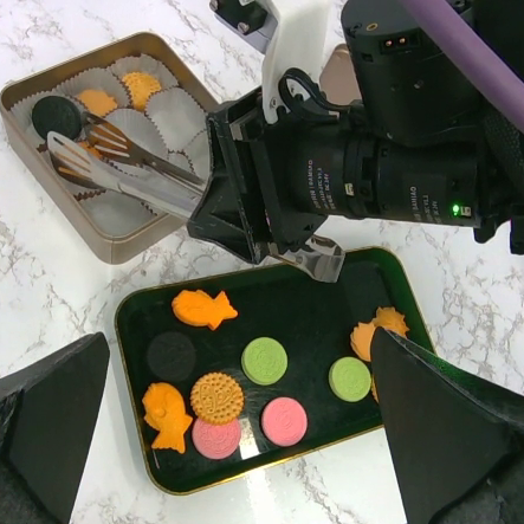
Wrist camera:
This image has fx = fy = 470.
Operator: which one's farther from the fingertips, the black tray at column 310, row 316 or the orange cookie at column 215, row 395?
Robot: The black tray
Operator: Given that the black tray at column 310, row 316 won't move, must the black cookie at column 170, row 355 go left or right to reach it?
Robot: Right
